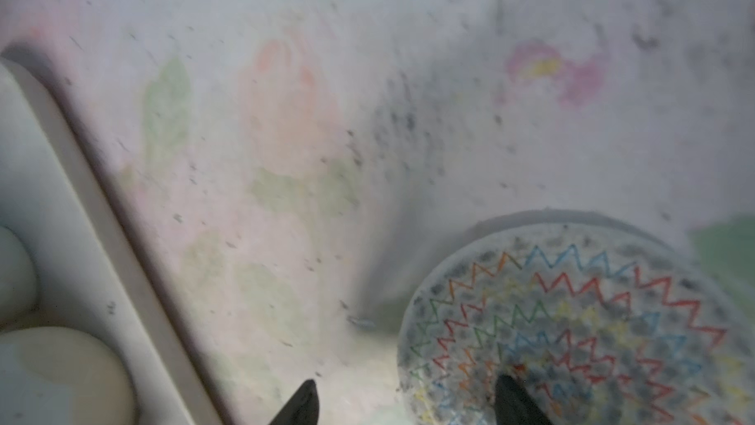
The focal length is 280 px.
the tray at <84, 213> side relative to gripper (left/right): Left.
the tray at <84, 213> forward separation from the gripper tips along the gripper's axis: 6.5 cm.
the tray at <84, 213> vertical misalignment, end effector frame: 3.5 cm up.
